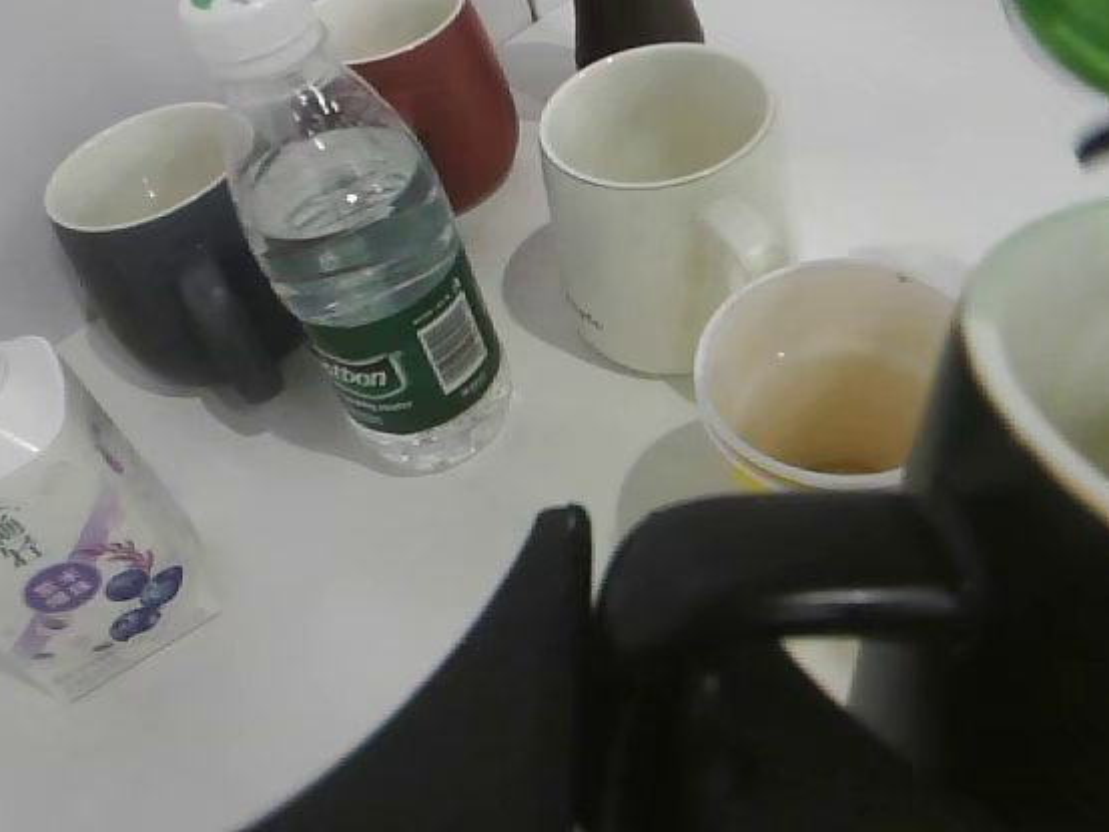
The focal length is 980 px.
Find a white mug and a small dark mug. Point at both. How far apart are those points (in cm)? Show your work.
White mug: pixel (662, 201), depth ~ 30.2 cm
Small dark mug: pixel (151, 241), depth ~ 34.0 cm
Offset across the image ~ 17.3 cm
Depth offset = 34.0 - 30.2 = 3.8 cm
Total distance = sqrt(offset across the image**2 + depth offset**2) = sqrt(17.3**2 + 3.8**2) = 17.7 cm
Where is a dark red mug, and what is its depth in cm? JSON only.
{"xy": [422, 71], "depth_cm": 40.3}
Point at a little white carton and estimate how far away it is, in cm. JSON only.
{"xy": [61, 522], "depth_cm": 27.1}
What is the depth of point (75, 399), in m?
0.278
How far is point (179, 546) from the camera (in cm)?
30.7
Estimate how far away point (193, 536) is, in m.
0.327
